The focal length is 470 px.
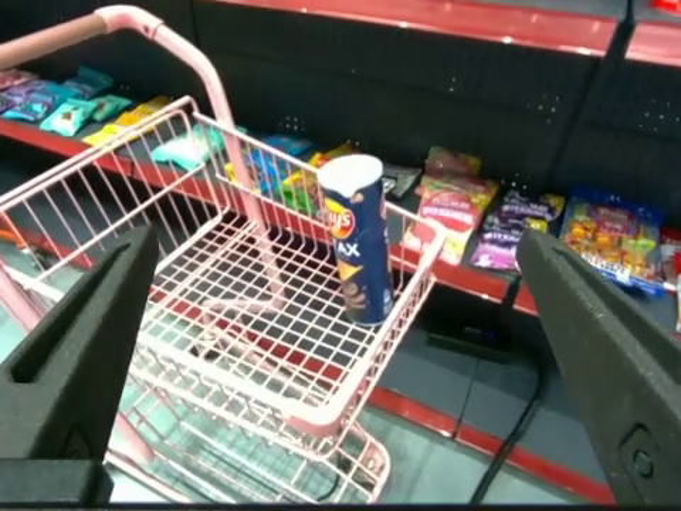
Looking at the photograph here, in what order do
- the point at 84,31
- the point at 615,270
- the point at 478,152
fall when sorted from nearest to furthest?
the point at 84,31 → the point at 615,270 → the point at 478,152

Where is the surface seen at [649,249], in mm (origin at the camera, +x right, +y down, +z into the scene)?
(525, -10, 823)

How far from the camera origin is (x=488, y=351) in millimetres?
1131

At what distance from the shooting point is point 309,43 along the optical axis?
0.98 m

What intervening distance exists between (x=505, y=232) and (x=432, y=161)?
0.25 m

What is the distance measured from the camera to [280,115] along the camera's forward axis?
1.12m

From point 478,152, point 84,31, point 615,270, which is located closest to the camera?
point 84,31

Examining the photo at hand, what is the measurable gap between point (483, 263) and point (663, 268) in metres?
0.30

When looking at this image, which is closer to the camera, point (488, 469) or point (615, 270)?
point (615, 270)

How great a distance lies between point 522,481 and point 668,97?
31.89 inches

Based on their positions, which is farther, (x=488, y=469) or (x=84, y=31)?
(x=488, y=469)

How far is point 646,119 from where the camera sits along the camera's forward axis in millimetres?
839

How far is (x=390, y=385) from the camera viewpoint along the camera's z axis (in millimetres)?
1087

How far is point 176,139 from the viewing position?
1.03 m

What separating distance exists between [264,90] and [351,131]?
23.2 cm

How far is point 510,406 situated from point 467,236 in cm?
46.5

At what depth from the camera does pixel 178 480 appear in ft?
3.25

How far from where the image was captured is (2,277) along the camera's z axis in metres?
0.45

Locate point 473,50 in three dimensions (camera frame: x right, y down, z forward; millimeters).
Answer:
(242, -375, 868)

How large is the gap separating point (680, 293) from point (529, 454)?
1.472 feet

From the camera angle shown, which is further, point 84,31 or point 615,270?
point 615,270

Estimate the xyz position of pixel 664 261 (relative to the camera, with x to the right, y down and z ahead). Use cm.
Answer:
(54.7, 1.2, 81.8)

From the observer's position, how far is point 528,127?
0.92m
